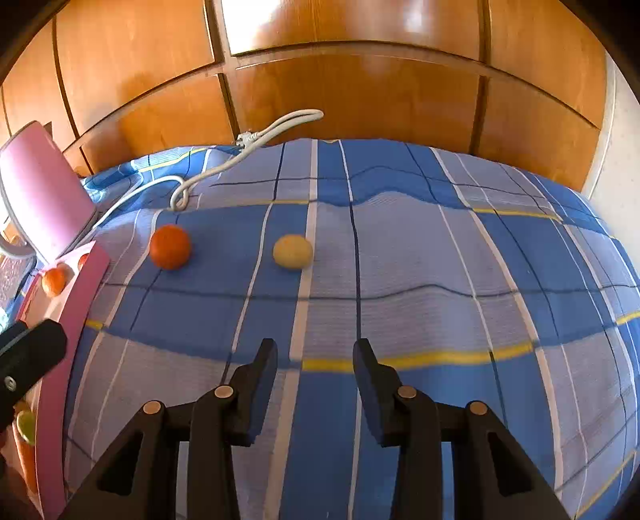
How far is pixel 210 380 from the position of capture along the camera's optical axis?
0.132 m

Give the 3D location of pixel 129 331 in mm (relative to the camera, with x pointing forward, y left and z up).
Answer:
(155, 151, -42)

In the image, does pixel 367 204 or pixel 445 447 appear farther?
pixel 367 204

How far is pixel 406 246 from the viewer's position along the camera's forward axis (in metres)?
0.183

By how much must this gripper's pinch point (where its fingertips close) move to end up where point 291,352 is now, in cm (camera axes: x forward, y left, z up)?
(1.4, 1.5, -0.8)

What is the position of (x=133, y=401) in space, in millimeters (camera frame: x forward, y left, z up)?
(118, 124, -84)

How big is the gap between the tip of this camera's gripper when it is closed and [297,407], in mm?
36

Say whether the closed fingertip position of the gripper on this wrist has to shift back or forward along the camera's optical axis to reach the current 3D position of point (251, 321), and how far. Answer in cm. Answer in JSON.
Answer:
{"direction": "forward", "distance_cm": 3.0}

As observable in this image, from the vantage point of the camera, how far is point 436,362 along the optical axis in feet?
0.408

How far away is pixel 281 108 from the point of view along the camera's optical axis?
298 mm

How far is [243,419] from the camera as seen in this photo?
6.7cm

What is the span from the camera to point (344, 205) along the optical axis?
0.227 meters

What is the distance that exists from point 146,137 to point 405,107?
1.450ft

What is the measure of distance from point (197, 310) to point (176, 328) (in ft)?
0.069

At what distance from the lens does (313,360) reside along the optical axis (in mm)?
139

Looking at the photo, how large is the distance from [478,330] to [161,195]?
0.394 metres

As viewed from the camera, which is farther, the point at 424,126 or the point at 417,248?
the point at 424,126

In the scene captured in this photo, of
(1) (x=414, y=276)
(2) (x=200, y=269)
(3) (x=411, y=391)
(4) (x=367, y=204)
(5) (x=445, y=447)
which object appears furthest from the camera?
(4) (x=367, y=204)

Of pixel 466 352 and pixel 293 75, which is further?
pixel 293 75

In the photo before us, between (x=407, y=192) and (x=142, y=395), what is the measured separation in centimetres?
28.7

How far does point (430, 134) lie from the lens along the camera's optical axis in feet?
1.013

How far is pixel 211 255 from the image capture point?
200 millimetres

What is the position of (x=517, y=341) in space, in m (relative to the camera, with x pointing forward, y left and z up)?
(0.125, -0.142, -0.044)

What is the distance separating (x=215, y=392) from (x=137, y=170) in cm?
45.7

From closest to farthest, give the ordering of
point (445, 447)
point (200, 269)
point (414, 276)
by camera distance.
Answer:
point (445, 447) → point (414, 276) → point (200, 269)

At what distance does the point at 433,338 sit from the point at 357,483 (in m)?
0.094

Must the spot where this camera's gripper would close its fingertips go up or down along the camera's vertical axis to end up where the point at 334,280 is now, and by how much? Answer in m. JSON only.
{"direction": "up", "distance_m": 0.036}
